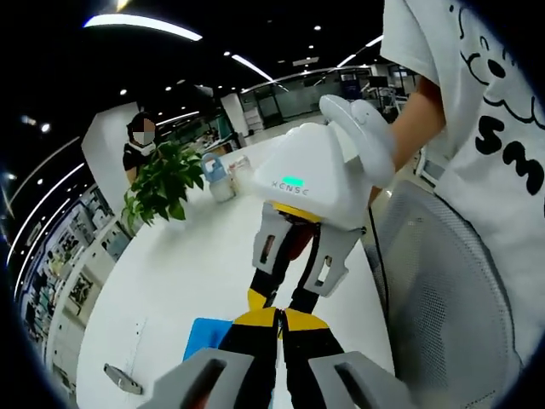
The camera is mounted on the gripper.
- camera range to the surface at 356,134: 7 cm
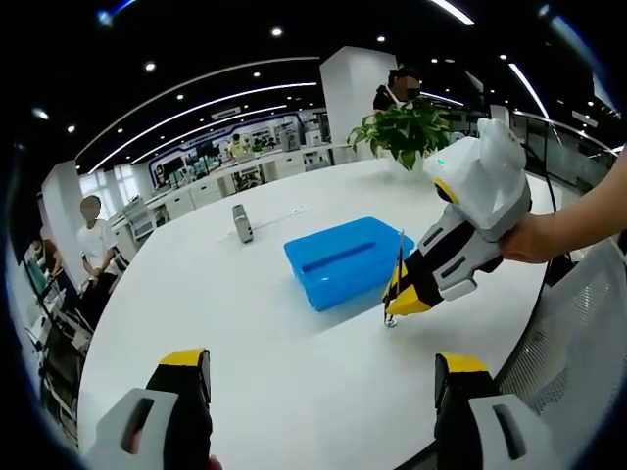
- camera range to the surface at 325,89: 257 cm
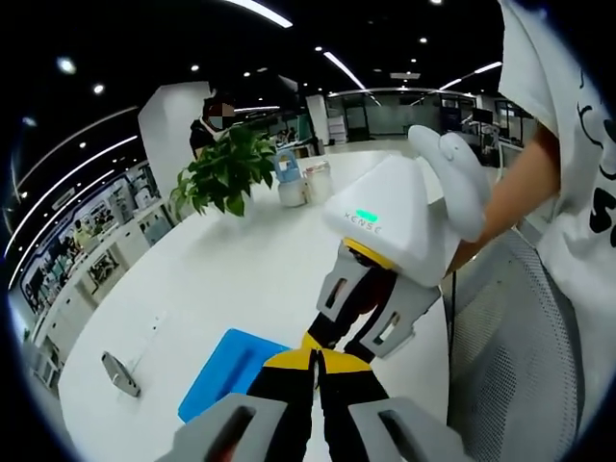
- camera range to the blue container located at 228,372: 24 cm
